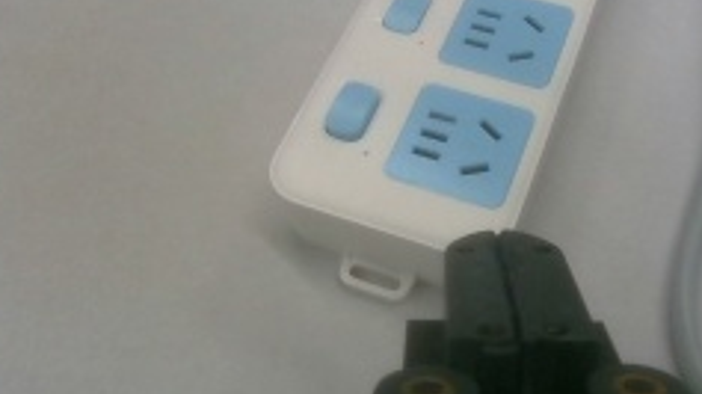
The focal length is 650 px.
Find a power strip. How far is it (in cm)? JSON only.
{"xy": [407, 155], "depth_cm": 17.7}
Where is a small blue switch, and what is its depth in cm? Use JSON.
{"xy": [356, 102], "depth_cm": 18.3}
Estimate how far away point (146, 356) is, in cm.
18.3
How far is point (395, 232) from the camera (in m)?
0.17
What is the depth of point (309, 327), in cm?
18.6
